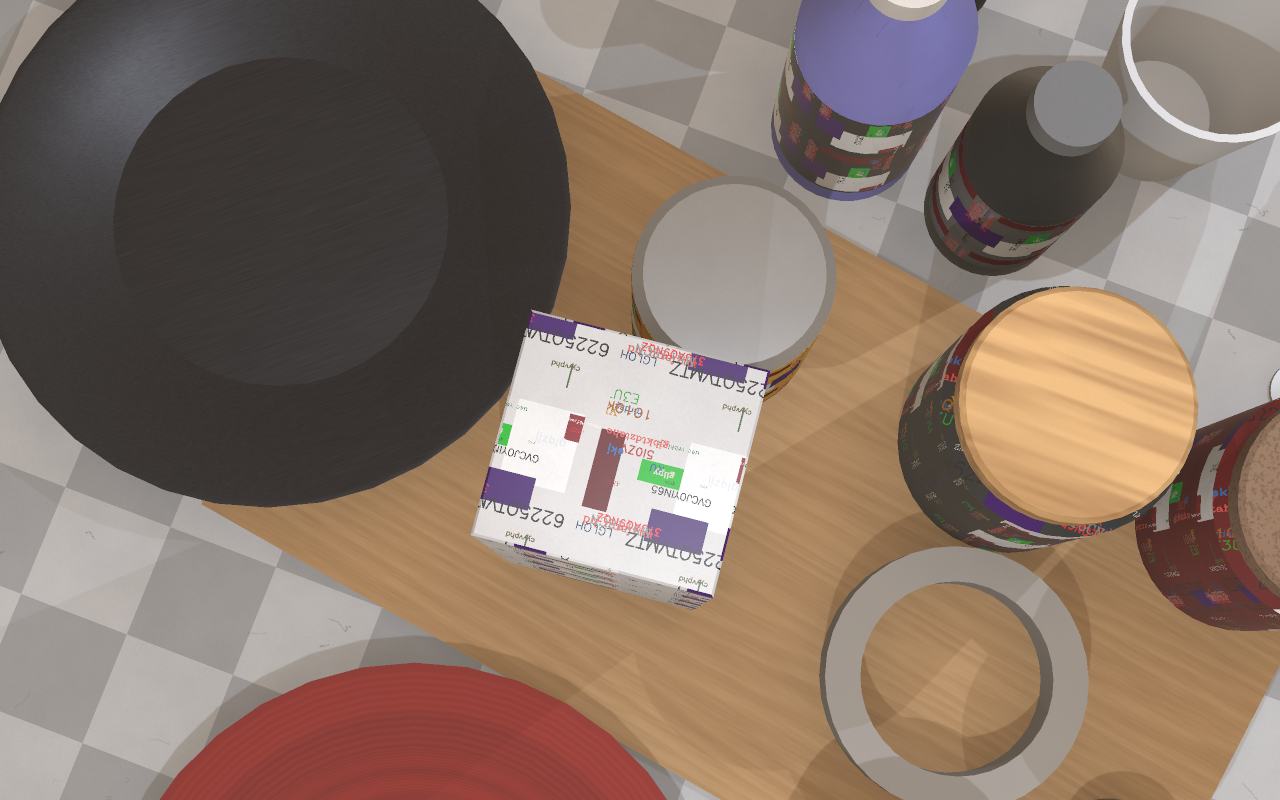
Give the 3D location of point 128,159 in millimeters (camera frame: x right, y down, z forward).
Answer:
(-213, -100, 803)

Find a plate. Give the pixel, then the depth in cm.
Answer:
[275, 235], 79.9 cm

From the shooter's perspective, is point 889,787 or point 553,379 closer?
point 553,379

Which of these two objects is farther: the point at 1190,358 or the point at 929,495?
the point at 1190,358

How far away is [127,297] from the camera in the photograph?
2.607 ft

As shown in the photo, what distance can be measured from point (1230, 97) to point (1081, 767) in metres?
0.280

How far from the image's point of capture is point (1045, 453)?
65.6 cm

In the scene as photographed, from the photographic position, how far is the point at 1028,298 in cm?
66.4

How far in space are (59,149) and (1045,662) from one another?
17.84 inches

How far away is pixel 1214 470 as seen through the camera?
2.240 ft

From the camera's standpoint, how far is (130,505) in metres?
0.791

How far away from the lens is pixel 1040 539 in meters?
0.694

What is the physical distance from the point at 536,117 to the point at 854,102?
16.6cm

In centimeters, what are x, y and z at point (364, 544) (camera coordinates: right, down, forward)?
(-11.3, 5.9, 78.7)

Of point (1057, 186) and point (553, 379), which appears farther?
point (1057, 186)

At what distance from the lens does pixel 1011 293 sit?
2.636 feet

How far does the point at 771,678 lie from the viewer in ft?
2.560

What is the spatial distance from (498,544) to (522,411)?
4.6 cm
